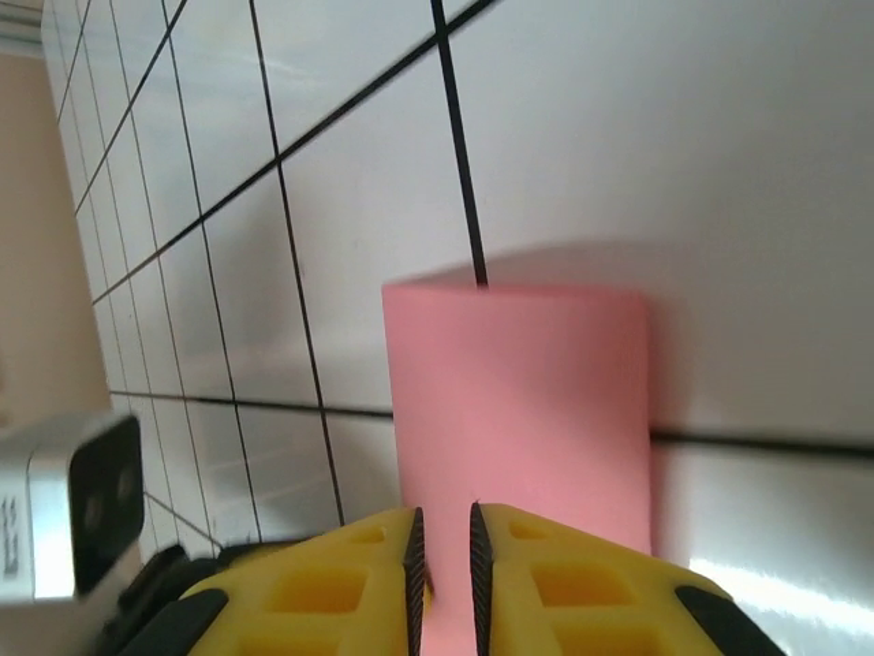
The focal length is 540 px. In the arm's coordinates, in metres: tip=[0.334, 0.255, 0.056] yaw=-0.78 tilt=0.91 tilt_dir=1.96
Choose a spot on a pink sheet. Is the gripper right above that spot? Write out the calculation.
Pink sheet: pixel (519, 397)
Where the gripper would land: (593, 466)
Offset right in the picture ≈ -0.022 m
Offset up in the picture ≈ 0.012 m
Picture right, in the arm's axes = (cos(yaw), sin(yaw)) = (cos(-0.78), sin(-0.78)) = (0.711, -0.703)
Picture up, in the arm's axes = (-sin(yaw), cos(yaw)) = (0.703, 0.711)
Move = offset right * picture right + offset up * picture up = -0.022 * (0.711, -0.703) + 0.012 * (0.703, 0.711) = (-0.007, 0.024) m
Goal = tip + move = (0.334, 0.255) + (-0.007, 0.024) = (0.327, 0.279) m
Distance to move = sqrt((-0.007)^2 + 0.024^2) = 0.025 m
Lined up (within 0.02 m)? 0.025 >= 0.02, so no
